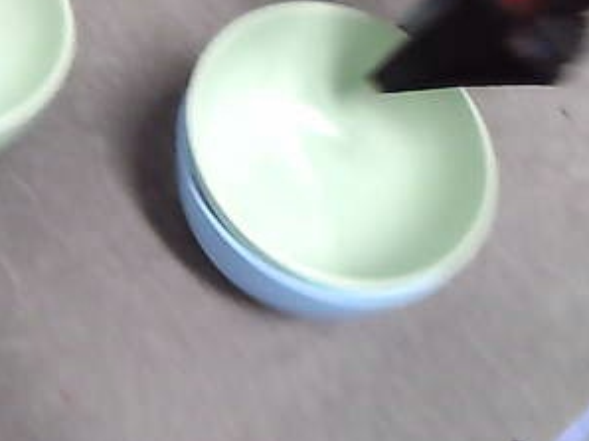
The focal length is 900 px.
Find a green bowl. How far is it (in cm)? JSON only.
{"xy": [358, 186], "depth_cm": 43.7}
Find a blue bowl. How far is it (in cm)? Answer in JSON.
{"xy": [267, 283], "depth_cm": 36.8}
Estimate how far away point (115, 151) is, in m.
0.43
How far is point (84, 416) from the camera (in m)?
0.36
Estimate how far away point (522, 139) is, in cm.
51.6
